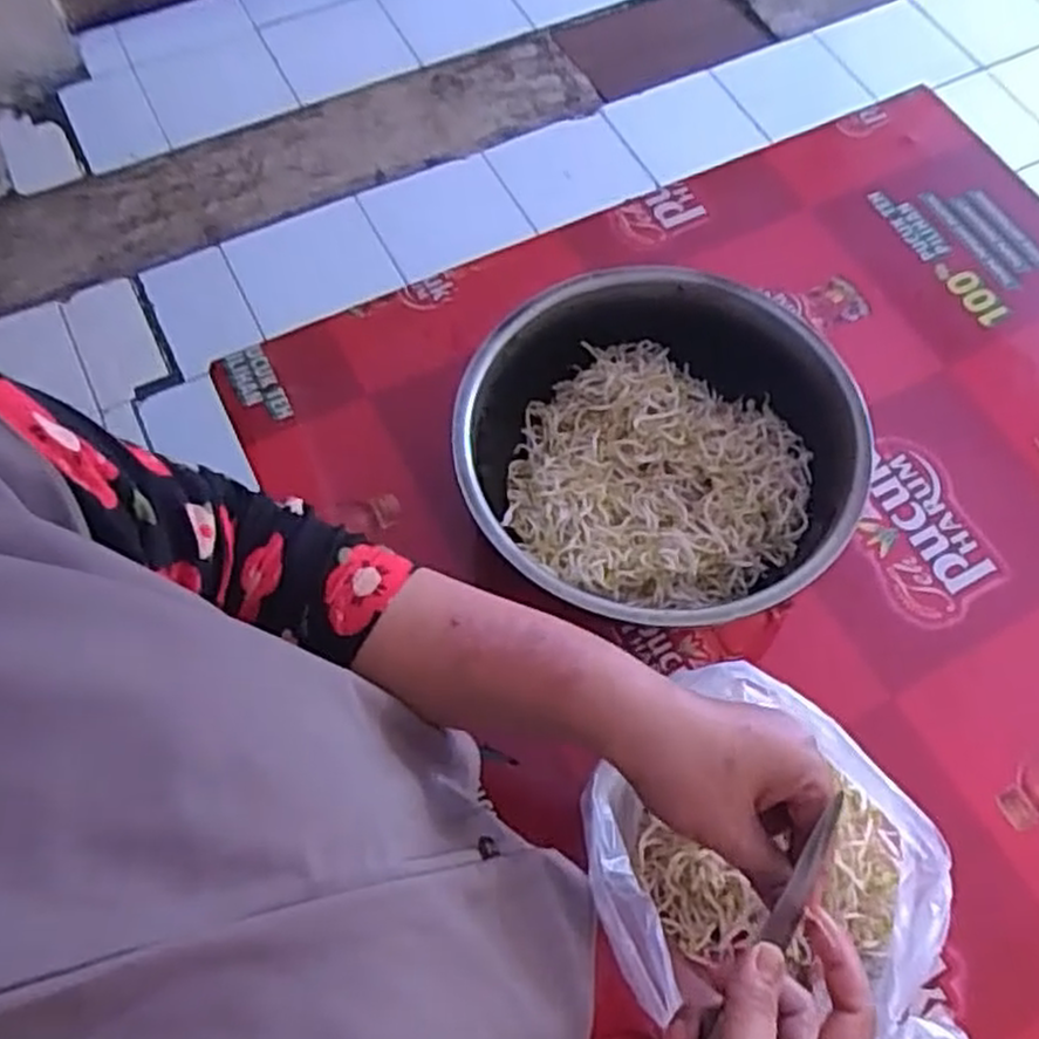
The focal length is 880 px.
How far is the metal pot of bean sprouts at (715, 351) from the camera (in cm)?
68.4
